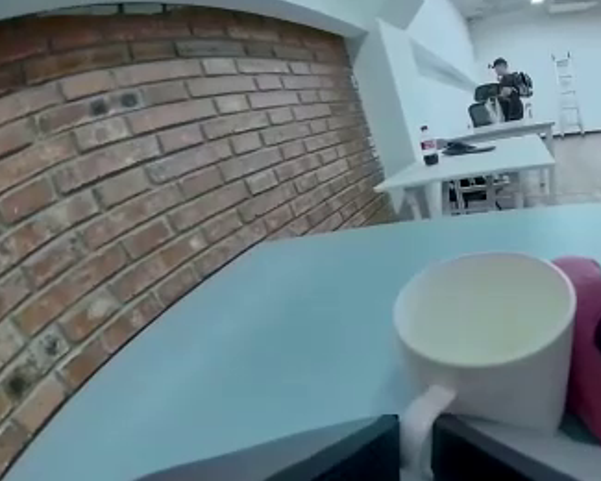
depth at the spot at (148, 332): 54 cm
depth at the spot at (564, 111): 296 cm
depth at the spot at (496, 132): 178 cm
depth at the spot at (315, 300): 37 cm
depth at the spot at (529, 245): 26 cm
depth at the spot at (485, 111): 229 cm
